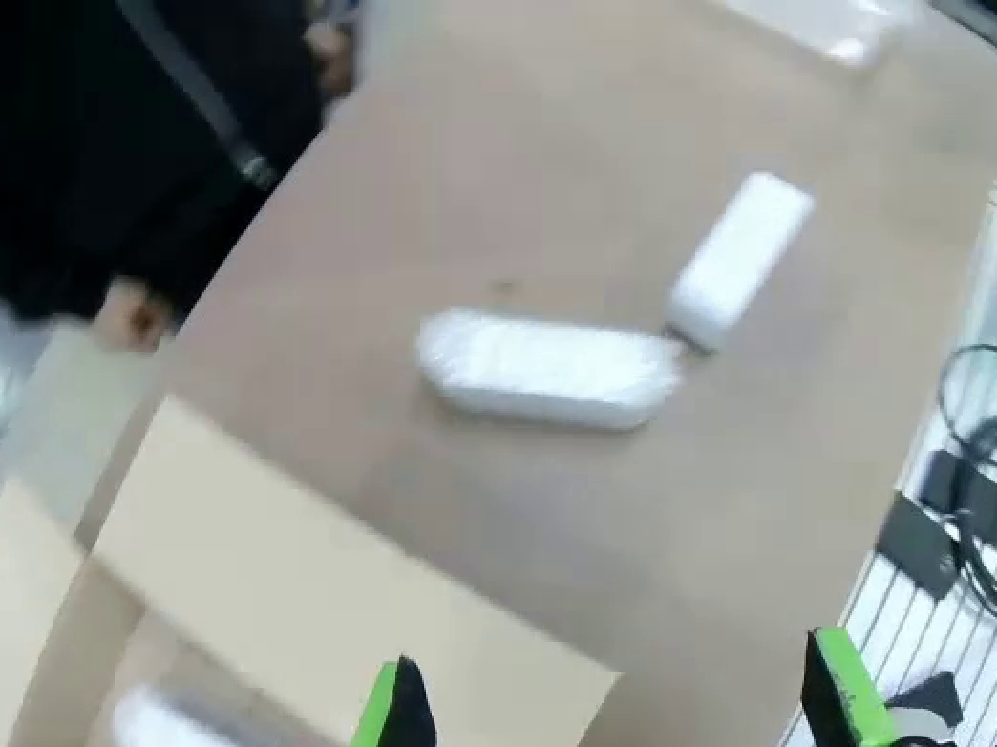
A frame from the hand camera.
Tell me whether the wrapped clock near (x=547, y=371) is left or right of the bare clock near (x=742, y=260) in the image.
Answer:
Left
Would the bare clock near (x=742, y=260) turn out too wide for fingers spreading to 2.4 cm?
Answer:
Yes
